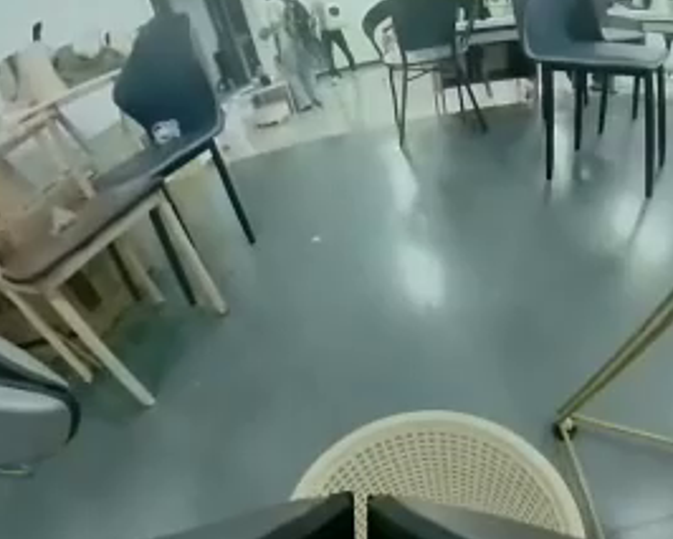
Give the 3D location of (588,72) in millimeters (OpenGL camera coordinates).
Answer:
(755, 620, -979)

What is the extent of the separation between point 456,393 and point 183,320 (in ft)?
2.883

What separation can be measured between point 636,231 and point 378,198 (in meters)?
0.920

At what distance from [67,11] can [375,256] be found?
2.698 metres

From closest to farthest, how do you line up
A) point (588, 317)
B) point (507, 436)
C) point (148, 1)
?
point (507, 436)
point (588, 317)
point (148, 1)

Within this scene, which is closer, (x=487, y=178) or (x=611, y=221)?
(x=611, y=221)

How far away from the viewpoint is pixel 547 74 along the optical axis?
108.3 centimetres

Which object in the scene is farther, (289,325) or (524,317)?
(289,325)

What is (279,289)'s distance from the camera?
1173 mm

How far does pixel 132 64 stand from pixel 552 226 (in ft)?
5.075

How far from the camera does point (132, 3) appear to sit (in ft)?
8.866

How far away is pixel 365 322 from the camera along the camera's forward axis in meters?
0.949

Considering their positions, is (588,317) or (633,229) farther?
(633,229)

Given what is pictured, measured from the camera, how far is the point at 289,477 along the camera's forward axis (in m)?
0.661

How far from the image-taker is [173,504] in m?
0.667

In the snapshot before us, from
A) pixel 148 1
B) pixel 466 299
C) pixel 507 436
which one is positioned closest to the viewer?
pixel 507 436

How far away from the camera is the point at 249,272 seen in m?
1.317

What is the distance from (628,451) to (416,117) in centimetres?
223.1

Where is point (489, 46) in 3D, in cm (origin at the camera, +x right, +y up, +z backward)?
(91.9, 138.8, -210.4)

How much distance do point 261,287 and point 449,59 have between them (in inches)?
55.63

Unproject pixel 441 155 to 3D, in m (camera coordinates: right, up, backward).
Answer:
(0.478, 0.531, -1.705)

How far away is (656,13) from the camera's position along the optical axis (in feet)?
5.682

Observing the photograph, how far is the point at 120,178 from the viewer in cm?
109.8
